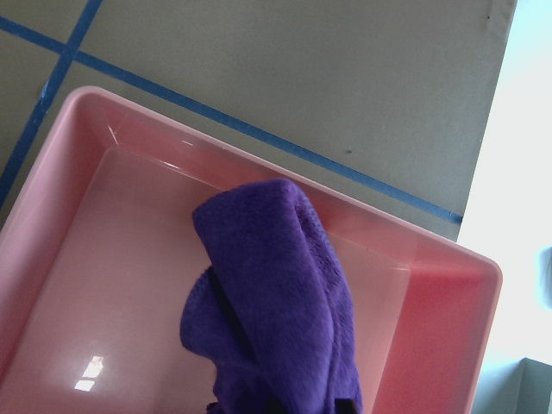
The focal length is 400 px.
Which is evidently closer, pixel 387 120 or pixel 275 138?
pixel 275 138

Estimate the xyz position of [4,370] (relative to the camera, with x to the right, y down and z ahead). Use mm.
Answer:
(-202, 122, 294)

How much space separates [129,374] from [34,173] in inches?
7.17

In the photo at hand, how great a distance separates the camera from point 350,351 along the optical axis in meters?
0.193

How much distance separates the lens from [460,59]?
439mm

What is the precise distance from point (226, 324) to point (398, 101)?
318 mm

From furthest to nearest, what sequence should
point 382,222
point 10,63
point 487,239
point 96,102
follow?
point 487,239
point 10,63
point 382,222
point 96,102

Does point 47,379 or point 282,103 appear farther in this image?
point 282,103

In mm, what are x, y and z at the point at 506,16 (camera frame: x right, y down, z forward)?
(268, -220, 462)

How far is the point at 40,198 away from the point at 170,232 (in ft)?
0.379

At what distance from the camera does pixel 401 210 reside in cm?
40.3

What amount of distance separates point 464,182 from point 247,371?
34.1 centimetres

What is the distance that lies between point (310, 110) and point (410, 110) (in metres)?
0.111

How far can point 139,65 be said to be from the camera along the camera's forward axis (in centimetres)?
34.7

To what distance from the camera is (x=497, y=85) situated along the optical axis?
44.9 centimetres

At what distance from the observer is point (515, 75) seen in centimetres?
45.7

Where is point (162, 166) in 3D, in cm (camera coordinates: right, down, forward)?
(-9.8, -3.4, 34.0)

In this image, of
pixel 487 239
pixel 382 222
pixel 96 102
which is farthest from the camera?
pixel 487 239

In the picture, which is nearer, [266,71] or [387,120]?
[266,71]

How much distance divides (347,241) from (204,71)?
0.673 feet

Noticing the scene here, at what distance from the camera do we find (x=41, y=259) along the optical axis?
282 mm

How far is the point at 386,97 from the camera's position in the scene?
16.16 inches

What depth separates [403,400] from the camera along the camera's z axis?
1.133ft
